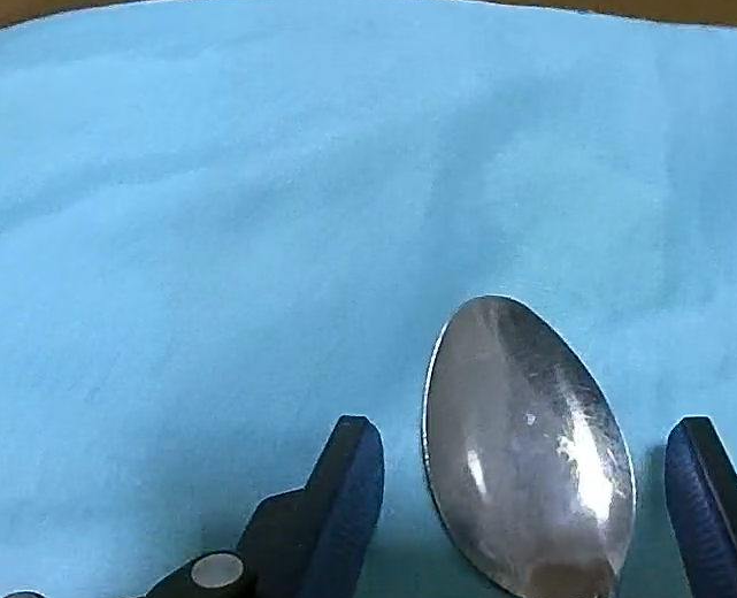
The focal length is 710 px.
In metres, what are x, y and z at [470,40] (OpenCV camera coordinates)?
(0.023, -0.060, 0.157)

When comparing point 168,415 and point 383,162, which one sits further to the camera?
point 383,162

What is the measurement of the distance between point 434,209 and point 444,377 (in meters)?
0.035

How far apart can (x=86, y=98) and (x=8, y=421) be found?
7.0 centimetres

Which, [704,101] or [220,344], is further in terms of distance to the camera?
[704,101]

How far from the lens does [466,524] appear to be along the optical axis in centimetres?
11.5

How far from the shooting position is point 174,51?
149 millimetres

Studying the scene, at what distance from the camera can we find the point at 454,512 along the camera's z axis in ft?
0.381

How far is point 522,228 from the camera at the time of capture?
13.9 cm

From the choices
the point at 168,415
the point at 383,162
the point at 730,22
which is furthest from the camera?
the point at 730,22

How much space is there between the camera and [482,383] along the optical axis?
12.1 cm

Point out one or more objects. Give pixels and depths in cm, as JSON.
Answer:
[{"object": "spoon", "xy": [528, 458], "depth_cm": 11.4}]

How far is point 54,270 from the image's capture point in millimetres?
126

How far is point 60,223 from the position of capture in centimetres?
13.0

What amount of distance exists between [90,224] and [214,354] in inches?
1.44

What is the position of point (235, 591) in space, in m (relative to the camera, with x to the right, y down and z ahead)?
(-0.018, 0.036, 0.081)

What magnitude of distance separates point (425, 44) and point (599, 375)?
84mm

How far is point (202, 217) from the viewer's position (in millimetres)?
133
